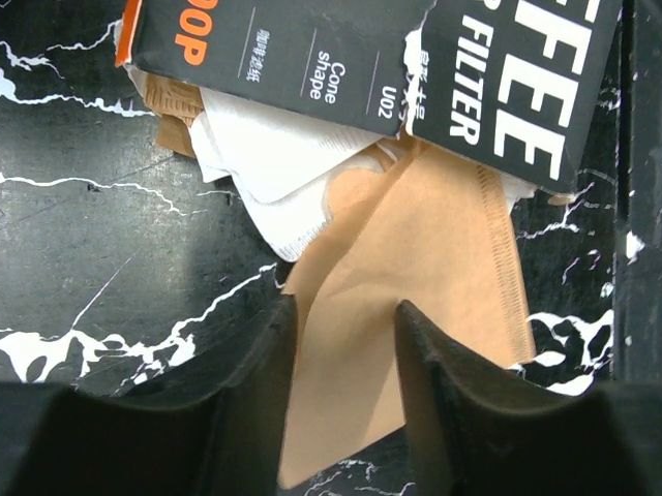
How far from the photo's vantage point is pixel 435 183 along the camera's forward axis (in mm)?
137

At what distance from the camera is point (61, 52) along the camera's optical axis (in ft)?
0.498

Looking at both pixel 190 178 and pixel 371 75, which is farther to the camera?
pixel 190 178

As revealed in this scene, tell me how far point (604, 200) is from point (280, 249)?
153 mm

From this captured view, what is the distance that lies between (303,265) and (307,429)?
5.7cm

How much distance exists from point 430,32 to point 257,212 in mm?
74

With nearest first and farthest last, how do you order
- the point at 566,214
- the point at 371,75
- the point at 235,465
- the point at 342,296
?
the point at 235,465
the point at 371,75
the point at 342,296
the point at 566,214

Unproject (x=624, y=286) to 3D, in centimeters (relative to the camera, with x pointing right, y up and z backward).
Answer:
(14.0, -1.8, -20.6)

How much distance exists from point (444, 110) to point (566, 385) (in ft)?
0.504

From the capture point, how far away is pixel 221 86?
0.361 feet

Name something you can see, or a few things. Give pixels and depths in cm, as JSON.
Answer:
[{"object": "torn filter package", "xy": [355, 52], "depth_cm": 11.5}, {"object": "brown paper coffee filter", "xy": [417, 238], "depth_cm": 14.2}]

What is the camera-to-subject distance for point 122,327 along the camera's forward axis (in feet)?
0.530

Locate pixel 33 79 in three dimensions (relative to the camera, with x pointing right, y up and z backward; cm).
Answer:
(-9.8, 5.6, -15.1)

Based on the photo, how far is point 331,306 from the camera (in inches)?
5.48

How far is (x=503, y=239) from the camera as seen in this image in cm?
15.4

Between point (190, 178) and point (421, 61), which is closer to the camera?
point (421, 61)

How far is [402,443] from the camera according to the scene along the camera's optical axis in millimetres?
187

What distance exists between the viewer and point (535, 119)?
0.131 meters
